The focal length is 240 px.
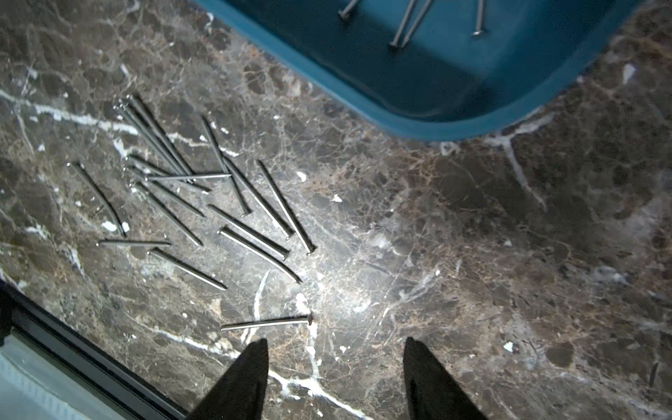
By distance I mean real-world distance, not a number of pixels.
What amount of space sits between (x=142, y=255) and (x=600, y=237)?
0.333 meters

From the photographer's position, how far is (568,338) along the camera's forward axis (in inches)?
5.88

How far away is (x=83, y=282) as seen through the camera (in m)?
0.233

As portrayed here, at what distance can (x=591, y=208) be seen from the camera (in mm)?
133

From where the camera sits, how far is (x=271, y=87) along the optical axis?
158mm

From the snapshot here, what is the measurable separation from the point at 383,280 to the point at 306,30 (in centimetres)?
15.8

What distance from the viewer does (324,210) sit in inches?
6.56

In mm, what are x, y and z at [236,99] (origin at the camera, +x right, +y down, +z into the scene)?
(-67, -75, 164)

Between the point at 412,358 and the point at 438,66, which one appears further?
the point at 438,66

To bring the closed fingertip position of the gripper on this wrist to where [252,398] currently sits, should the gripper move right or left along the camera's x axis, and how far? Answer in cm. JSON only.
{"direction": "left", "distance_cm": 2.8}

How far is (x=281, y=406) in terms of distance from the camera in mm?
210

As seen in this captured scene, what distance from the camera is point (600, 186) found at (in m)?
0.131

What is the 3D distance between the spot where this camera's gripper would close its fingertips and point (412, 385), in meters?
0.031

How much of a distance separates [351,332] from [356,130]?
0.452 feet

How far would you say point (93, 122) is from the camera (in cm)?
19.2

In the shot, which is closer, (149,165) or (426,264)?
(426,264)

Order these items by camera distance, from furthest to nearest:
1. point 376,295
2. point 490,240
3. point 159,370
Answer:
point 159,370, point 376,295, point 490,240

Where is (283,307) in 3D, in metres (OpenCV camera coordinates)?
(-0.040, 0.069, 0.190)

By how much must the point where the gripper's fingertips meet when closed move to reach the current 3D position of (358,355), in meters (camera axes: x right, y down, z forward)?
(0.020, 0.051, 0.088)

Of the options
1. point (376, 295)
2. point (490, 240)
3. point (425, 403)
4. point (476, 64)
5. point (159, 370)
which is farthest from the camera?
point (159, 370)

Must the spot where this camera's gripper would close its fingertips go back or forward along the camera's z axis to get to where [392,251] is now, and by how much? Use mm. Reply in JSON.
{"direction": "forward", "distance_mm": 67}

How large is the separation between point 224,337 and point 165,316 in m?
0.062

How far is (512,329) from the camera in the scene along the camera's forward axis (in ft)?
0.511

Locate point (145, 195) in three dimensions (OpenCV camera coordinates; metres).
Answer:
(-0.153, -0.015, 0.192)

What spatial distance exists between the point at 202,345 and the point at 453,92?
270mm

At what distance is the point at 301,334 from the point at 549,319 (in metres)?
0.171

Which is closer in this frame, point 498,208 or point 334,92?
point 334,92
